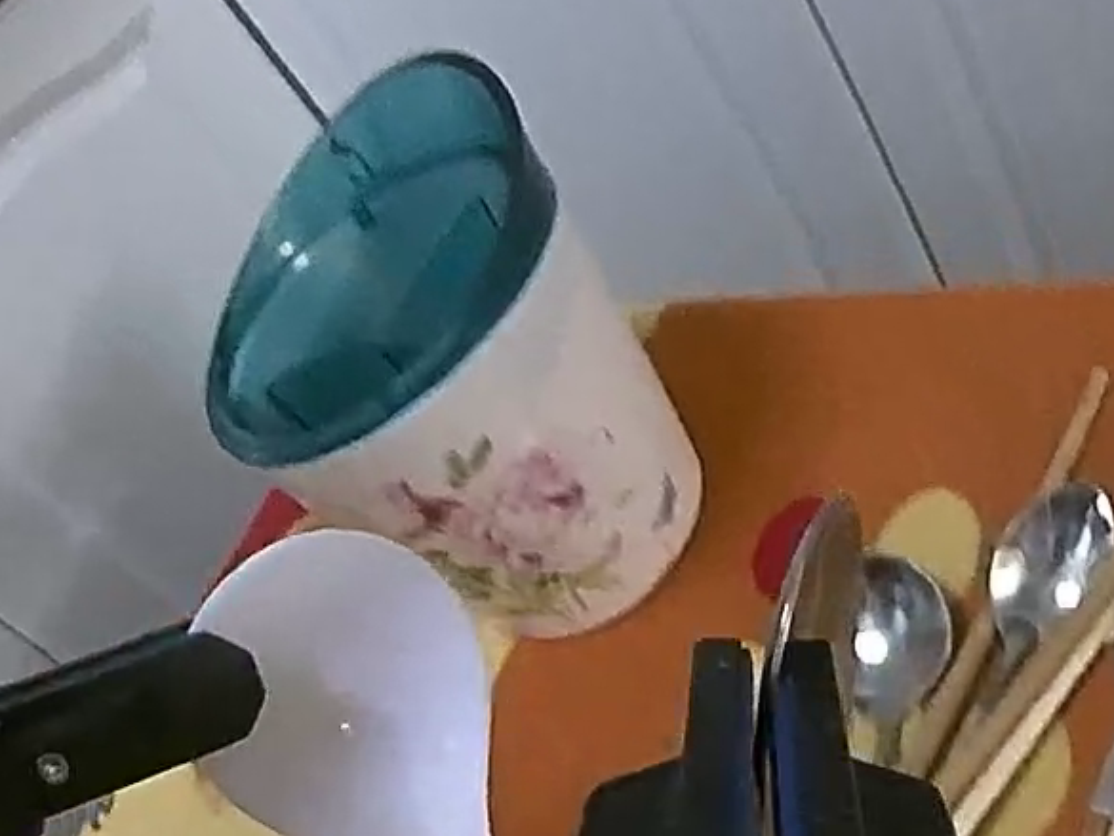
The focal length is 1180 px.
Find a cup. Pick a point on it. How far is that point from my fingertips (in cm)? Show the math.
Where the fingertips would meet: at (740, 702), depth ≈ 12.9 cm
Cup: at (429, 362), depth ≈ 27.3 cm
Forward = object depth - fingertip depth = 27.3 - 12.9 = 14.4 cm
Right of the fingertips ≈ -7.3 cm
Down from the fingertips ≈ -4.0 cm
Distance = √(forward² + right² + down²) = √(14.4² + (-7.3)² + (-4.0)²) = 16.6 cm
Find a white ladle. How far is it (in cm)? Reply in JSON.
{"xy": [364, 751], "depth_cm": 19.5}
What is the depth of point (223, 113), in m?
0.825
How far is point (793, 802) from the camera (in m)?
0.097
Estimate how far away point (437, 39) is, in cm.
78.2
